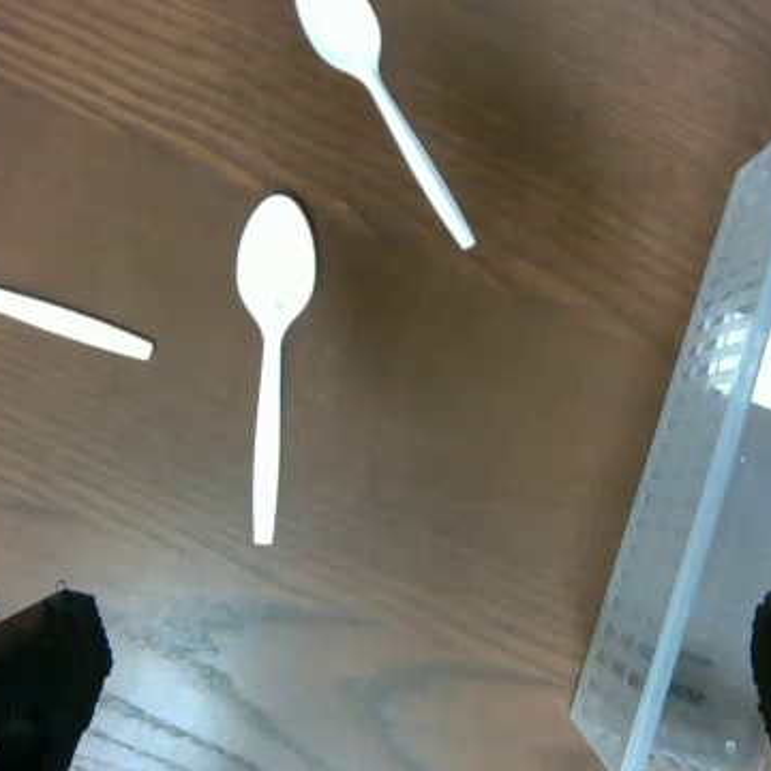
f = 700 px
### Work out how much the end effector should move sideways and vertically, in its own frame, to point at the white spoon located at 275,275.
7.2 cm left, 3.0 cm down

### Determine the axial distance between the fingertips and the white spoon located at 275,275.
26.2 cm

